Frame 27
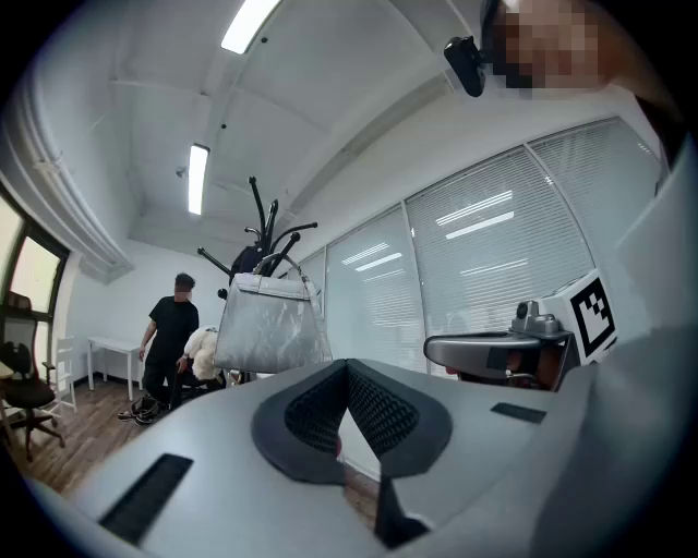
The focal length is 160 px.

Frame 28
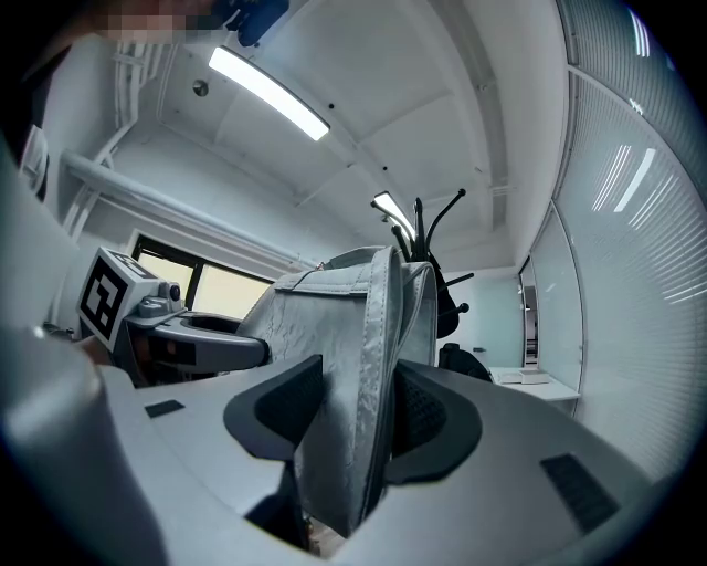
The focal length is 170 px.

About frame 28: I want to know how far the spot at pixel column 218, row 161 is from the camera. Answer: roughly 1.71 m
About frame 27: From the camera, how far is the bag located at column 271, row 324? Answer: roughly 0.29 m
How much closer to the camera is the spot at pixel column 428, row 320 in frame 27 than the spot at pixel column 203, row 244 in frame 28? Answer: 0.57 m
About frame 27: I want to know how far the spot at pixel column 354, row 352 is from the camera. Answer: roughly 1.59 m
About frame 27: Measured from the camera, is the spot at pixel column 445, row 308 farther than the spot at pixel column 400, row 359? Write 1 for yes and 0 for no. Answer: 0
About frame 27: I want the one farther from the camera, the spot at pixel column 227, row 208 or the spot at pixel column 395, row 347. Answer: the spot at pixel column 227, row 208
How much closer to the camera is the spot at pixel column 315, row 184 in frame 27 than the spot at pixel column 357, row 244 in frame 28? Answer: 1.21 m
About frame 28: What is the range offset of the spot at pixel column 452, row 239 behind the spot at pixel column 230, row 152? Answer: roughly 1.50 m
